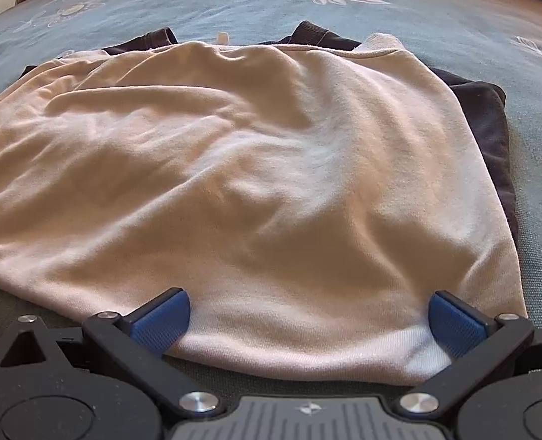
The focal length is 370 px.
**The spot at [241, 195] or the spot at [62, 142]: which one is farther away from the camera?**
The spot at [62, 142] is the more distant one.

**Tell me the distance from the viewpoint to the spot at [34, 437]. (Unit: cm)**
About 4 cm from the camera.

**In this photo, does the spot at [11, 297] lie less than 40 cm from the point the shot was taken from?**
yes

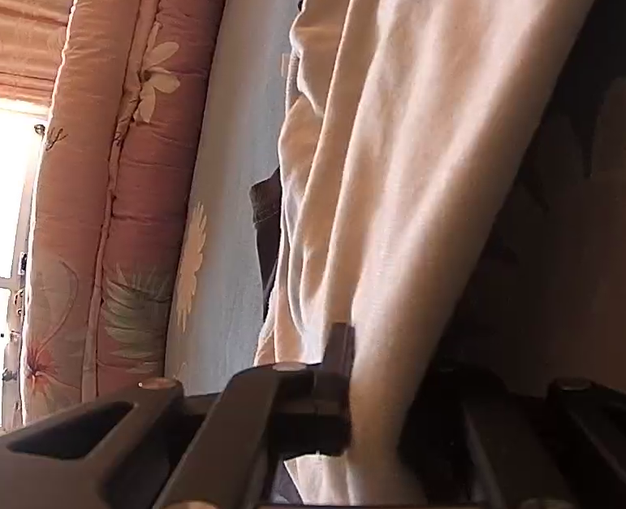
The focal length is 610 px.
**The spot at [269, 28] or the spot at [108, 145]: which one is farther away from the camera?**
The spot at [108, 145] is the more distant one.

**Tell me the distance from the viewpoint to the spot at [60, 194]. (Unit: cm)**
About 80 cm from the camera.

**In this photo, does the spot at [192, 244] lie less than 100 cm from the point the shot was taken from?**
yes

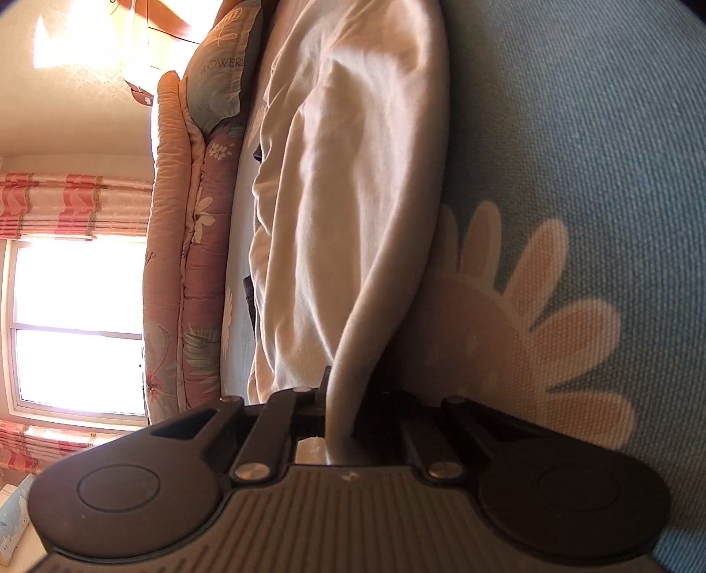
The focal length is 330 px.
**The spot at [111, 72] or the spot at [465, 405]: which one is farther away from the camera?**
The spot at [111, 72] is the more distant one.

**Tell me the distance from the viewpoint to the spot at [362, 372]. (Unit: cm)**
About 10 cm from the camera.

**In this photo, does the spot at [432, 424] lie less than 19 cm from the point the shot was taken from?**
yes

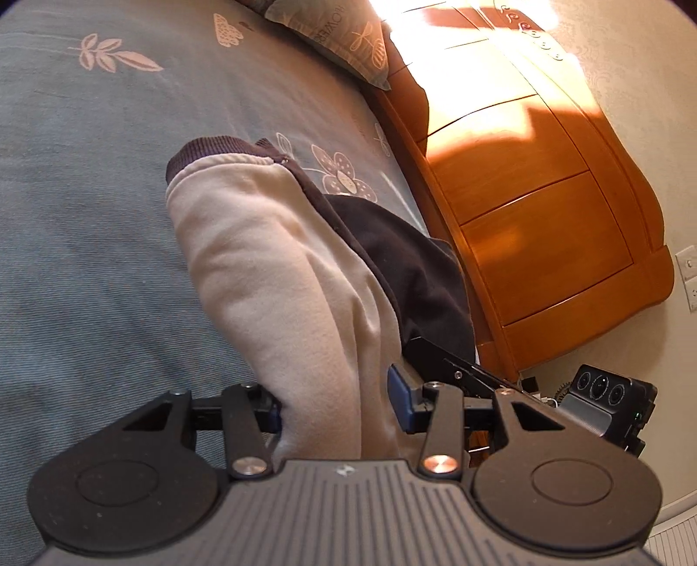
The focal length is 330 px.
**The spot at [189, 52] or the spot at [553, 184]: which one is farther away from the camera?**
The spot at [553, 184] is the more distant one.

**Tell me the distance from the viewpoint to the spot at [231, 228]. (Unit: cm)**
About 11 cm from the camera.

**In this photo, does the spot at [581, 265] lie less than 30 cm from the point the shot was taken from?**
no

